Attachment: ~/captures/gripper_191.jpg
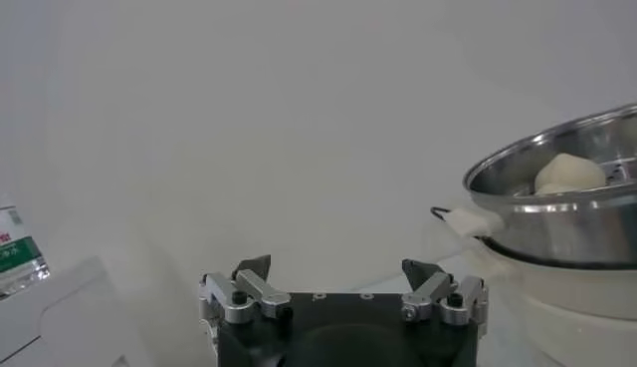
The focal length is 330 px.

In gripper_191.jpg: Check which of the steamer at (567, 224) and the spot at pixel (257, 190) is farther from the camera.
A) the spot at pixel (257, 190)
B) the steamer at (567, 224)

A)

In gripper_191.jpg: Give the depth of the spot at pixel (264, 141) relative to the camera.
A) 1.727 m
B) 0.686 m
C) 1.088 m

B)

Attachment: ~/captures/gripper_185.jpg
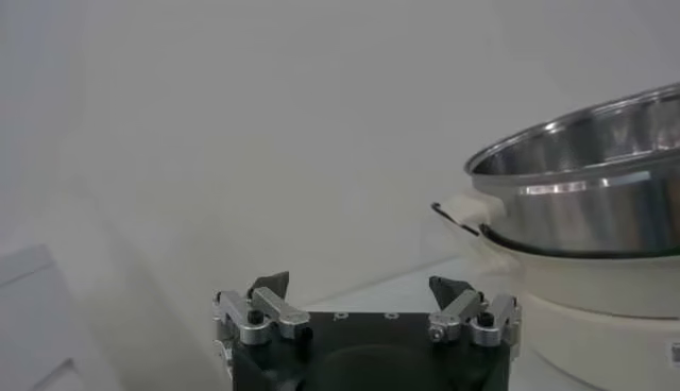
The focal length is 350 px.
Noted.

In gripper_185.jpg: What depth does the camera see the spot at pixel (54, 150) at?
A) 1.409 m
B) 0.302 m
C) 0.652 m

C)

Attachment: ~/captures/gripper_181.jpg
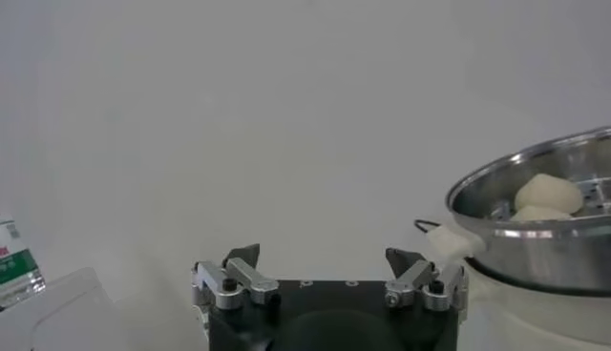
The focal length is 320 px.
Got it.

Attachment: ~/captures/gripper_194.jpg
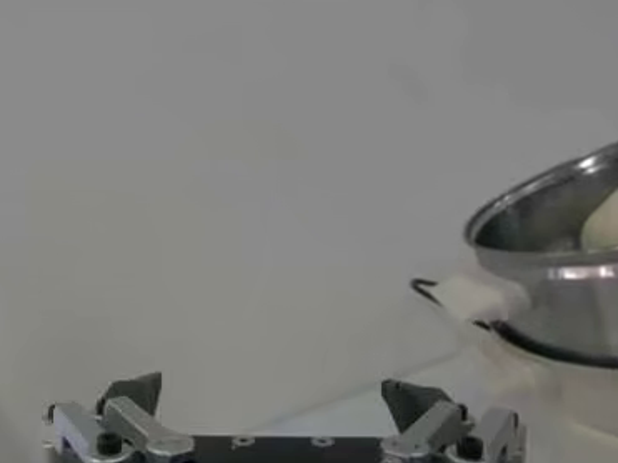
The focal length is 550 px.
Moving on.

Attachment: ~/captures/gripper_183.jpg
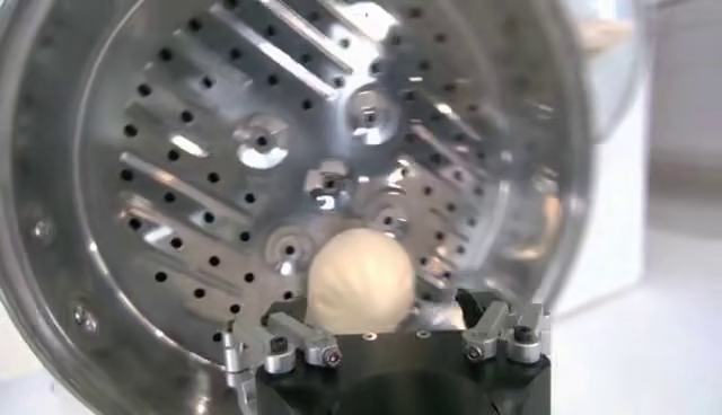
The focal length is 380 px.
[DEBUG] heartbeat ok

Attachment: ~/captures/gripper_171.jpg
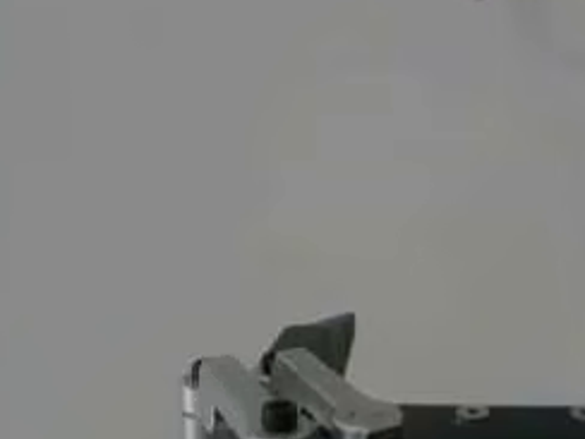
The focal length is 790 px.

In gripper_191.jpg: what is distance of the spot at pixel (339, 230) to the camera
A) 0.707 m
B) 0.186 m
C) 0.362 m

A)

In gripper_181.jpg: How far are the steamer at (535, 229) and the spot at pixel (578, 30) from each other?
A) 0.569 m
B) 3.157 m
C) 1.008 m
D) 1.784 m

A)

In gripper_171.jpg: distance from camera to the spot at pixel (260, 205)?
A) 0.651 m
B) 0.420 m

A)

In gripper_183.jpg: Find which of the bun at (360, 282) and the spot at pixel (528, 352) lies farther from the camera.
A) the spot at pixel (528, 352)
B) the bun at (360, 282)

B)

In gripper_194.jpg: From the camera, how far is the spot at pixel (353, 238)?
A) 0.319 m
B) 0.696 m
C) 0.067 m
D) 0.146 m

B)

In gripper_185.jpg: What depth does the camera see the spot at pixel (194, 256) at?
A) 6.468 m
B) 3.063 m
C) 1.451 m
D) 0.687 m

D)

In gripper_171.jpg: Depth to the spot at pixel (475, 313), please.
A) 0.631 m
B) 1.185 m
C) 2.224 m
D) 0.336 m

A)

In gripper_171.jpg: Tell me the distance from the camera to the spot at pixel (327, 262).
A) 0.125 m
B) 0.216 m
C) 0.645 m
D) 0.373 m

C)

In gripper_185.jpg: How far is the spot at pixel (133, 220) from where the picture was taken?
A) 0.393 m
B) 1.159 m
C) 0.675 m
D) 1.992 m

C)

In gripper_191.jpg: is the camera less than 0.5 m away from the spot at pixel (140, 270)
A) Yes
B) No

B)

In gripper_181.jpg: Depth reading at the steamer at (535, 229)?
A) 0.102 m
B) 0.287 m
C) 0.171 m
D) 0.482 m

B)

